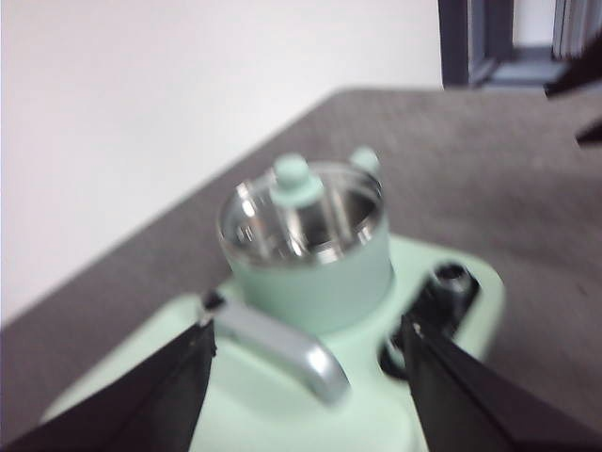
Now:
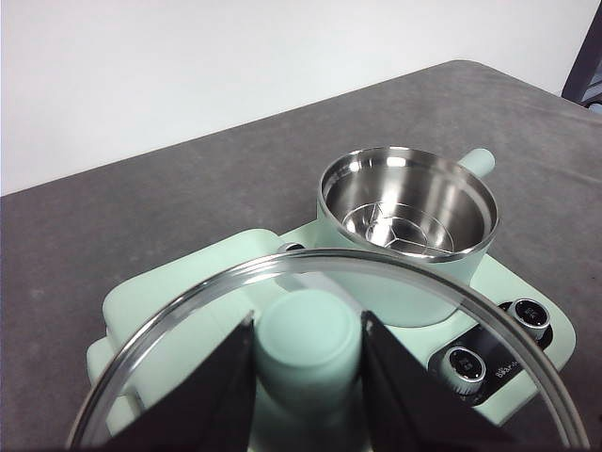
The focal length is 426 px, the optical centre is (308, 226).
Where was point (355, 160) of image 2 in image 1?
[246, 201]
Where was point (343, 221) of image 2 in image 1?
[256, 261]
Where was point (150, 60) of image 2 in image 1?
[42, 191]
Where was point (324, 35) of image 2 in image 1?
[202, 112]
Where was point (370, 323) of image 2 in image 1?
on the gripper
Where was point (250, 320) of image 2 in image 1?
on the gripper
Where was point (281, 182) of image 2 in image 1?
[206, 252]
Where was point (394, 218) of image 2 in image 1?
[304, 240]
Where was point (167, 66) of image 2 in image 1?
[61, 190]
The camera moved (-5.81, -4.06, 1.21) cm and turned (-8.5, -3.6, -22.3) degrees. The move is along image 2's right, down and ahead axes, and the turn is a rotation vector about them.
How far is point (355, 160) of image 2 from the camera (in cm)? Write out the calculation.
Match in image 1: (246, 201)
Lens distortion: small
With the camera's turn undone = (246, 201) rotated by (8.5, 3.6, 22.3) degrees = (298, 121)
Parallax in x = 298 - 355 = -57 px
Pixels from centre = 298 - 308 = -10 px
Depth = (focal length * move right - pixels from centre * move ahead) / parallax = (426 * (-5.81) - (-10) * 1.21) / (-57) = (-2475.06 - (-12.1)) / (-57) = -2462.96 / (-57) = 43.2 cm
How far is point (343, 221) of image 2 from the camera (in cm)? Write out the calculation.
Match in image 1: (256, 261)
Lens distortion: small
With the camera's turn undone = (256, 261) rotated by (8.5, 3.6, 22.3) degrees = (285, 182)
Parallax in x = 285 - 343 = -58 px
Pixels from centre = 285 - 308 = -23 px
Depth = (focal length * move right - pixels from centre * move ahead) / parallax = (426 * (-5.81) - (-23) * 1.21) / (-58) = (-2475.06 - (-27.83)) / (-58) = -2447.23 / (-58) = 42.2 cm
